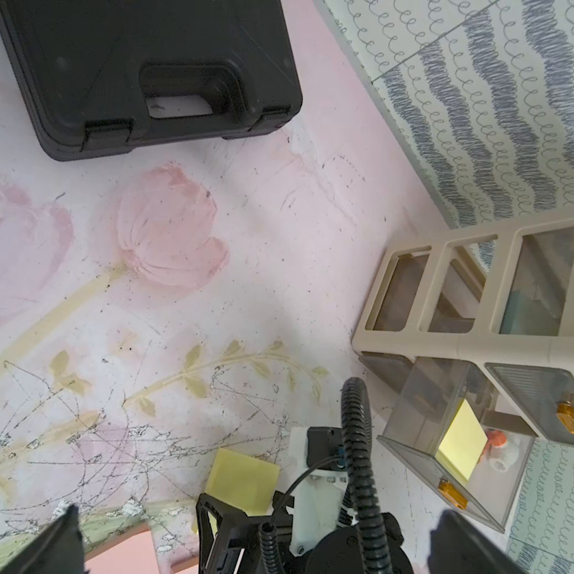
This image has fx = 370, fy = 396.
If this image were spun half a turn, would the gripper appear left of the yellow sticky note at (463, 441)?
no
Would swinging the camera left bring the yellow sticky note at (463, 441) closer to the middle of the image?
no
